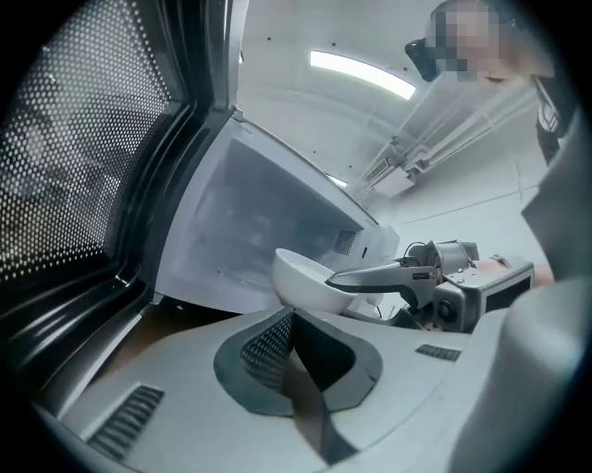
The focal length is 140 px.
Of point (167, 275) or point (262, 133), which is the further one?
point (262, 133)

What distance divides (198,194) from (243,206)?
27.4 centimetres

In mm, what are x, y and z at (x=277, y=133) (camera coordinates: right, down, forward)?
(-480, -2705, 3148)

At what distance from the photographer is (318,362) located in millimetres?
71

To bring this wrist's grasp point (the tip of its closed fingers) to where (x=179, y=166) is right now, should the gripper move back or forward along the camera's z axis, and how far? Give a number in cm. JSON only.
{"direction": "back", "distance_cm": 1.9}

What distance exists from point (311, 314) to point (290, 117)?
3.625 m

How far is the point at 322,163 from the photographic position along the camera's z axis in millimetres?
3637

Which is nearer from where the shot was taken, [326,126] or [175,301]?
[175,301]

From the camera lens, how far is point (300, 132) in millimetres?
2871

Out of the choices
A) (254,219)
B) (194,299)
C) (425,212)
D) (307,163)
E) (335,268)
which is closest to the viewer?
(194,299)

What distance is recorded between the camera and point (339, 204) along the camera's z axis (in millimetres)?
226

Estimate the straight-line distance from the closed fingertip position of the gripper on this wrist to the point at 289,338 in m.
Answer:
0.033

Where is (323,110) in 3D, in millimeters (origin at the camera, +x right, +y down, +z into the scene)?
(508, -2393, 2080)

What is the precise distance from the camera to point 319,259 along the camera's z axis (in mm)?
341

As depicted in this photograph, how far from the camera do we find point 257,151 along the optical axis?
15.3cm

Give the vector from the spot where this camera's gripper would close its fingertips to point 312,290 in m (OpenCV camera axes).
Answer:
(0.007, -0.003, 0.015)

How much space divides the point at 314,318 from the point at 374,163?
3.380 metres

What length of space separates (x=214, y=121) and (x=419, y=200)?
122.98 inches

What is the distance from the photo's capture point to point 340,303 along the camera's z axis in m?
0.128

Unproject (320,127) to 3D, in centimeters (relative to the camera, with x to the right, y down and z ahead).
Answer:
(51.4, -234.4, 250.6)

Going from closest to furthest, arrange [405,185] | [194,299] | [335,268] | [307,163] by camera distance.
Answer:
1. [194,299]
2. [307,163]
3. [335,268]
4. [405,185]

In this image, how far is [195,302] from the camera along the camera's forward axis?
0.142 metres

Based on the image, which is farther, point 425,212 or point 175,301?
point 425,212

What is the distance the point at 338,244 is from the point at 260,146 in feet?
0.818

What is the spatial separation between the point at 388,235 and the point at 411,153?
2.751 m

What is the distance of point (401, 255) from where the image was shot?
2142 mm

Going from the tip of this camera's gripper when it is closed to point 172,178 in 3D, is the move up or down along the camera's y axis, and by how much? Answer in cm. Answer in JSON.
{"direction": "up", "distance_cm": 10.3}
